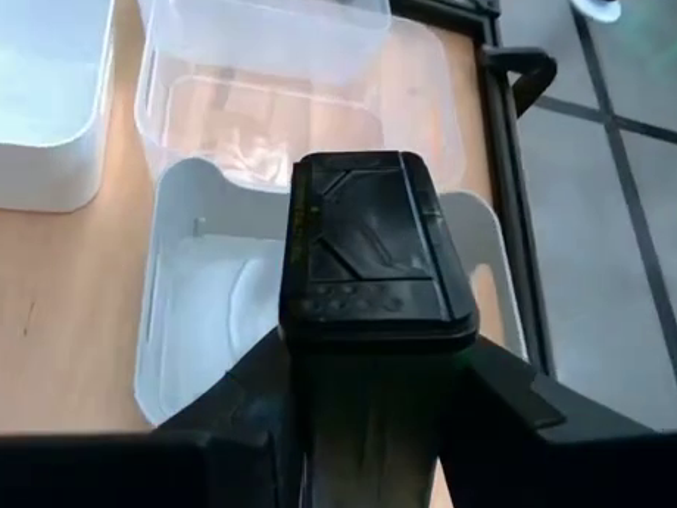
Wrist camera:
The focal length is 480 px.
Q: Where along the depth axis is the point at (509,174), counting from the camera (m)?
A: Maybe 0.407 metres.
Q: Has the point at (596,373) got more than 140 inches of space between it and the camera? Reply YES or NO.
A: NO
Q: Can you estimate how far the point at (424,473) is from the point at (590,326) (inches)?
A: About 62.9 inches apart.
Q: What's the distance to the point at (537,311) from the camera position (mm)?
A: 352 millimetres.
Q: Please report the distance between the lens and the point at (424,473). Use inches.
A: I'd say 3.4 inches.
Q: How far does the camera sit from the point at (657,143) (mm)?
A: Roughly 2043 millimetres from the viewpoint.
